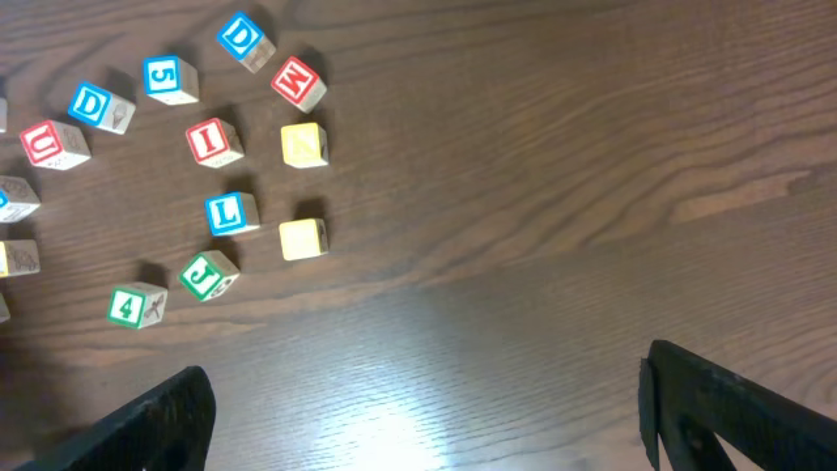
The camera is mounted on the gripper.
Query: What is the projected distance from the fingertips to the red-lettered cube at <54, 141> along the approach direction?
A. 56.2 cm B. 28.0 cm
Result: B
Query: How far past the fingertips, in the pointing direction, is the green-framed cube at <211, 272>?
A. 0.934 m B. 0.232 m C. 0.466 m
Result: B
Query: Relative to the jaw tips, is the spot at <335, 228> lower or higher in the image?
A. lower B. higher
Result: B
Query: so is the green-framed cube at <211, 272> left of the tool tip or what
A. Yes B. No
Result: A
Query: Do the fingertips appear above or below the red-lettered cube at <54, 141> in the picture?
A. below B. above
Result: A
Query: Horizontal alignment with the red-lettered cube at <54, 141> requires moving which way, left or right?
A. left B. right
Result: A
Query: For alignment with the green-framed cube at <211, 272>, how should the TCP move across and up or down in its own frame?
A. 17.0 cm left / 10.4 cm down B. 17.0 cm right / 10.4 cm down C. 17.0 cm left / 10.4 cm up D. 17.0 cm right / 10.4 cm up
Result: A
